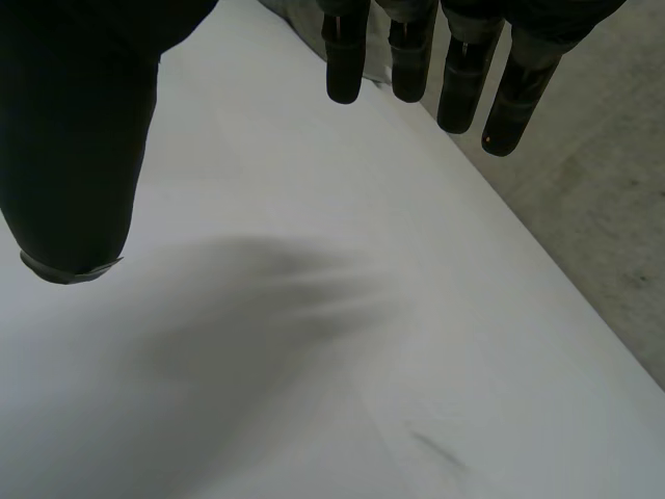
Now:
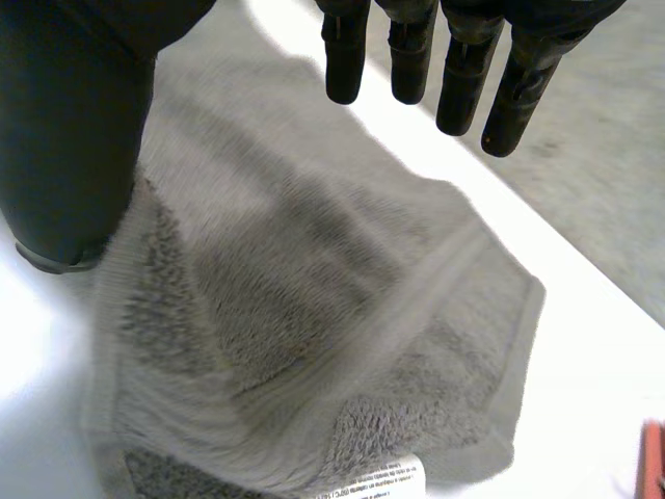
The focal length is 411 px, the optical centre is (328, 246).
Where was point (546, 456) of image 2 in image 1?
out of view
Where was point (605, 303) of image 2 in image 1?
out of view
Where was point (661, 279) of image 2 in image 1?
out of view
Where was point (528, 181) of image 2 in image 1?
[614, 307]
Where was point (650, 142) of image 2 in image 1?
out of view
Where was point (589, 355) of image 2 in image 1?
out of view
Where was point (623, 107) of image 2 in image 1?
out of view
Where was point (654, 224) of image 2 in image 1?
out of view
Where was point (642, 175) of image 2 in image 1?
out of view
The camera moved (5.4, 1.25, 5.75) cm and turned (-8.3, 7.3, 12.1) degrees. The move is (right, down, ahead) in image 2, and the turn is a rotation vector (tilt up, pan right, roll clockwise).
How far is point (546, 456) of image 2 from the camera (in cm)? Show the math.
Match in image 1: out of view, so can't triangulate
Depth ~ 23.6 cm
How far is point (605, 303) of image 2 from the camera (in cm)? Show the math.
Match in image 1: out of view, so can't triangulate
Depth ~ 47.9 cm
